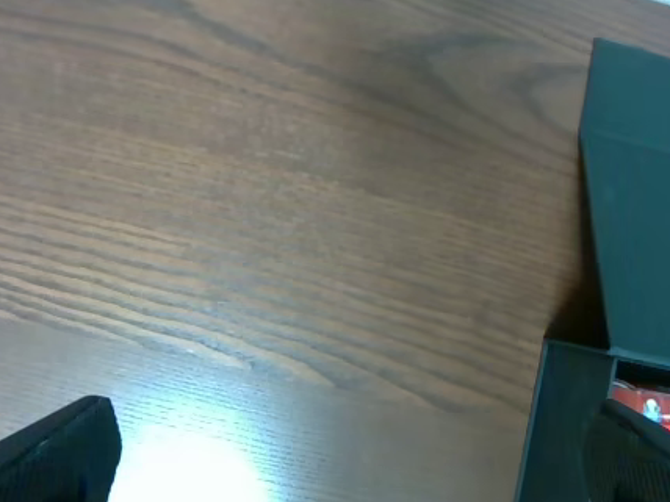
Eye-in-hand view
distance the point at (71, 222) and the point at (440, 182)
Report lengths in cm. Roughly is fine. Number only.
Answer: 27
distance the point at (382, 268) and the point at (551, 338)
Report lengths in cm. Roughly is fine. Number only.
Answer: 14
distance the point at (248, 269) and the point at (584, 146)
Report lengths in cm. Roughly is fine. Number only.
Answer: 27
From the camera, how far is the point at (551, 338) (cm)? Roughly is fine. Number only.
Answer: 38
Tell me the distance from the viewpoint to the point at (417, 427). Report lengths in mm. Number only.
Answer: 368
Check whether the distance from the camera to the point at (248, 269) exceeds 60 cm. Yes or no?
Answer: no
